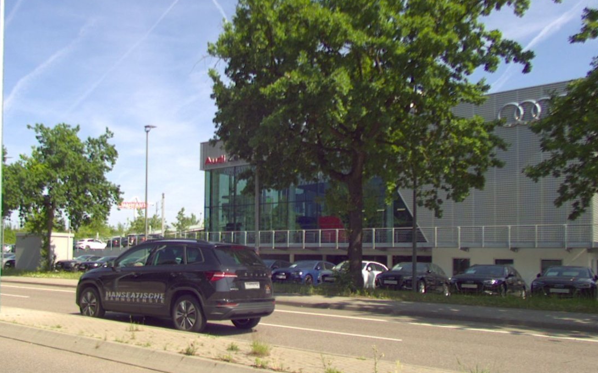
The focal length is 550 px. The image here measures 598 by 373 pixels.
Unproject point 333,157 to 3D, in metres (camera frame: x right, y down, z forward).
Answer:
(1.12, -0.97, 19.59)

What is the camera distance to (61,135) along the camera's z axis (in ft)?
99.9

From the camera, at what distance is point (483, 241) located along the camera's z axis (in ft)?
118

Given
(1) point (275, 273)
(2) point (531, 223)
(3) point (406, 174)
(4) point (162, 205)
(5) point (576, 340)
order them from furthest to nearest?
(4) point (162, 205) → (2) point (531, 223) → (3) point (406, 174) → (5) point (576, 340) → (1) point (275, 273)

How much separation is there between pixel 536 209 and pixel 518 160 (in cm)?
303

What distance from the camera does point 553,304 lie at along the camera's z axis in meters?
16.0

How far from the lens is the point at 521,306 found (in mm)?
15973

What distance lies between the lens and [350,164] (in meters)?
21.5

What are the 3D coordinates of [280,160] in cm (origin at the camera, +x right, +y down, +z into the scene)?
(-74, -91, 2039)

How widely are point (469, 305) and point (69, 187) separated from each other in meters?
22.2

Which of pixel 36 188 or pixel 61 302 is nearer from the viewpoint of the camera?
pixel 61 302

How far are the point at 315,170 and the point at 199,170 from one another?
3018 centimetres

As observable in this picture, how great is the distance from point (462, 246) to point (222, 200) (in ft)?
129

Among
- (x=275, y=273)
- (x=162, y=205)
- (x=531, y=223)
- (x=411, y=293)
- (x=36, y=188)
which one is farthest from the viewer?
(x=162, y=205)

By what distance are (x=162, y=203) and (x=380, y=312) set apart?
56.6m

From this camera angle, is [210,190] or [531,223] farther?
[210,190]

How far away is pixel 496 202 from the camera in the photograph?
3584cm

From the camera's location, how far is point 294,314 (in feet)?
26.5

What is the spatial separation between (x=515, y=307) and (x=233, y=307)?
33.2 feet

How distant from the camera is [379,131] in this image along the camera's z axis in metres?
19.0

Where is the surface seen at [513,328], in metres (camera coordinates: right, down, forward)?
(4.52, 2.99, 12.43)

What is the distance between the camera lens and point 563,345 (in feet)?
31.8

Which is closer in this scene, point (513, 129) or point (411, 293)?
point (411, 293)
